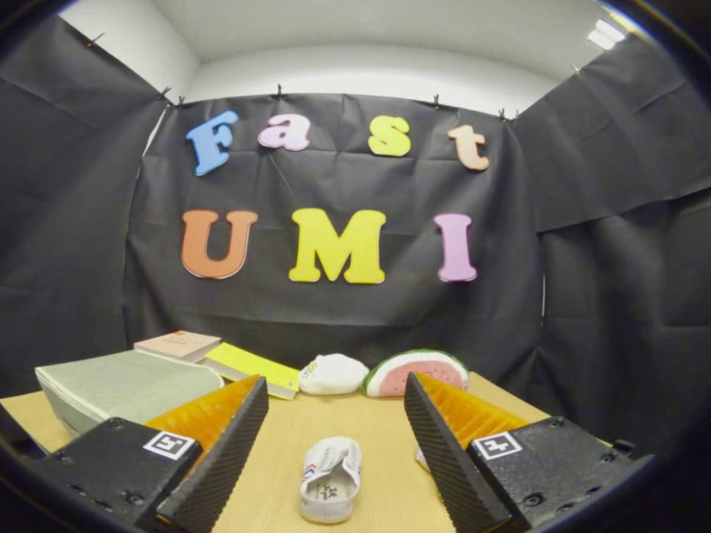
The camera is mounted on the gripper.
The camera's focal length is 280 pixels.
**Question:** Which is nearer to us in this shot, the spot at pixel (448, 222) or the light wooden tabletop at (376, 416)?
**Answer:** The light wooden tabletop at (376, 416) is closer.

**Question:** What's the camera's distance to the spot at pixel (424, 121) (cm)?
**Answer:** Estimated at 115.7 centimetres.

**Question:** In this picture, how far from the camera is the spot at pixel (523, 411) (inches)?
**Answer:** 18.0 inches from the camera.

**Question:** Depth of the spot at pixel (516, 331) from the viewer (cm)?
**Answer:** 102.3 centimetres from the camera.

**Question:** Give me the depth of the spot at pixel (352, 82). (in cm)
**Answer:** Estimated at 122.5 centimetres.

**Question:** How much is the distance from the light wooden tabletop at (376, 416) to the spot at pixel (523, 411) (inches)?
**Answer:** About 13.6 inches.

